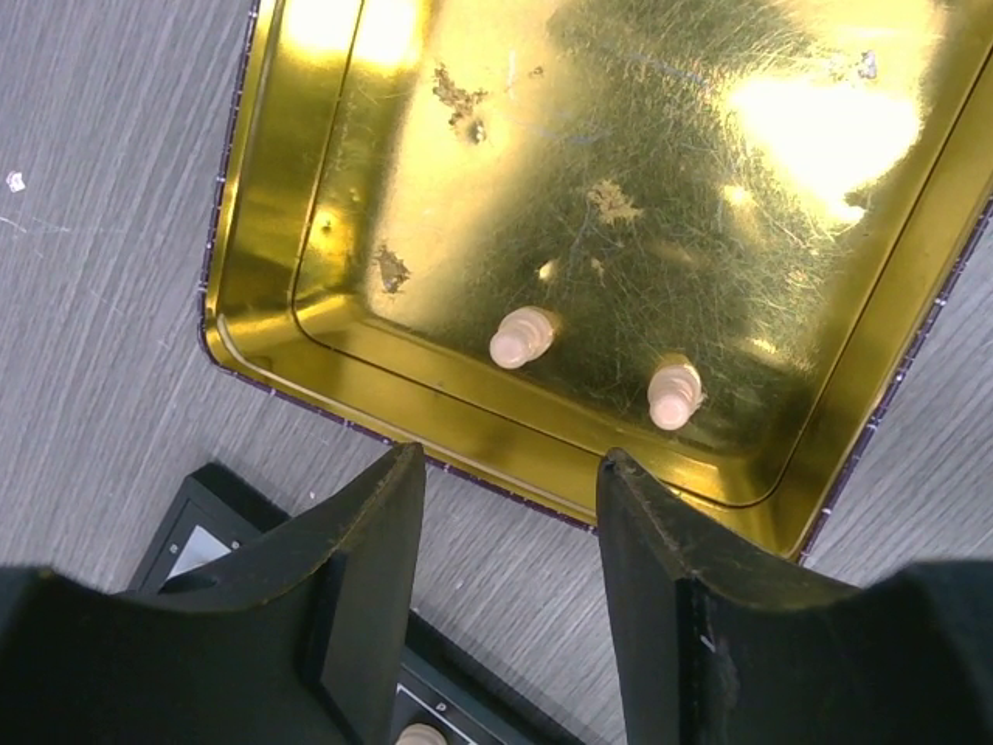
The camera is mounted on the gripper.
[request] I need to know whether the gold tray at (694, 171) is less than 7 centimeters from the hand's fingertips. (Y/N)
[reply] N
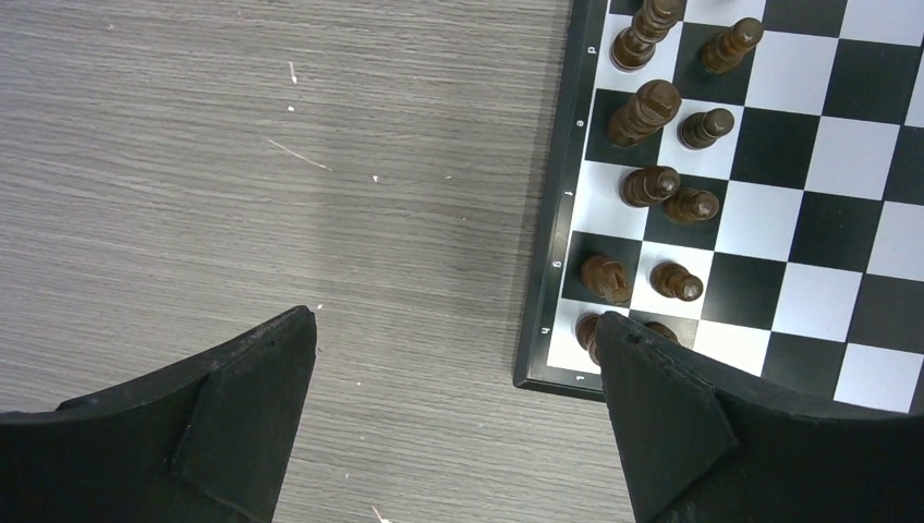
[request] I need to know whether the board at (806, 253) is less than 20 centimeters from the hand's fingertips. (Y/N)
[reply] Y
